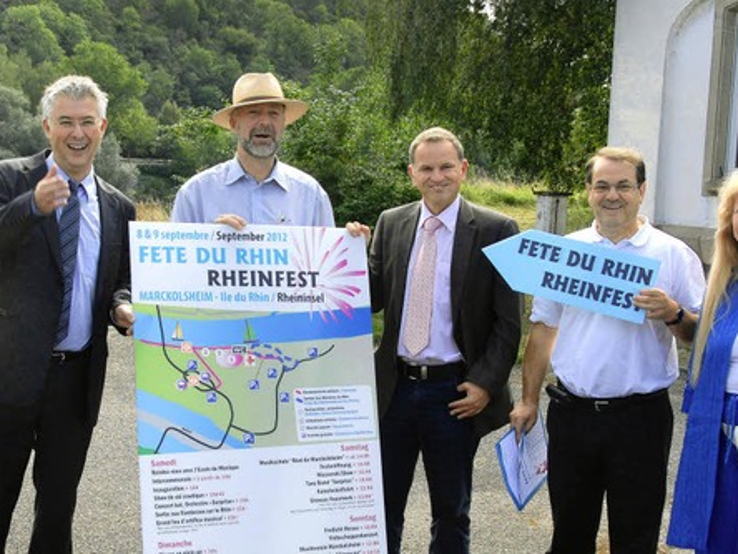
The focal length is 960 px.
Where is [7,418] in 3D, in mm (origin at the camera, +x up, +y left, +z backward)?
(-566, 1446, -3747)

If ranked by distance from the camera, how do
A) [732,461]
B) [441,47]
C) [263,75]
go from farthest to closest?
[441,47] > [263,75] > [732,461]

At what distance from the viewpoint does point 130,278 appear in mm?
4022

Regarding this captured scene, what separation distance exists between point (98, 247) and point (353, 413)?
1258 millimetres

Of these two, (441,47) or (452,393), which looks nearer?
(452,393)

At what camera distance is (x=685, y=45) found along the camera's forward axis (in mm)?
11537

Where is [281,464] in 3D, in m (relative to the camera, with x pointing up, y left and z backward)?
(-0.75, 0.35, -3.80)

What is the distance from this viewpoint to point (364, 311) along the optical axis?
13.0 feet

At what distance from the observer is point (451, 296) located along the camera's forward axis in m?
4.07

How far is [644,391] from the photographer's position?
3.87m

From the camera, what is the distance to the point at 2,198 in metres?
3.73

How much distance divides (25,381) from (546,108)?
550 inches

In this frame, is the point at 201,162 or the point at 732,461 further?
the point at 201,162

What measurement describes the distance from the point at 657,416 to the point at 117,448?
4.24 m

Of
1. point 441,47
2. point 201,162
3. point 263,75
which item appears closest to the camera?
point 263,75

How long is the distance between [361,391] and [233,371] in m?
0.54

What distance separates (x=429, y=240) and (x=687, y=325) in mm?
1090

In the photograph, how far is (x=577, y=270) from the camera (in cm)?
384

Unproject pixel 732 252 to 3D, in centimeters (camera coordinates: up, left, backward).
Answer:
(9, -135, -366)

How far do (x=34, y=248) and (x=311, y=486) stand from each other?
4.79 ft

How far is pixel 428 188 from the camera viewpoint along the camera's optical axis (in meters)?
4.09

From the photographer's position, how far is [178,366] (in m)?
3.68

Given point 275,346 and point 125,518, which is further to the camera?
point 125,518
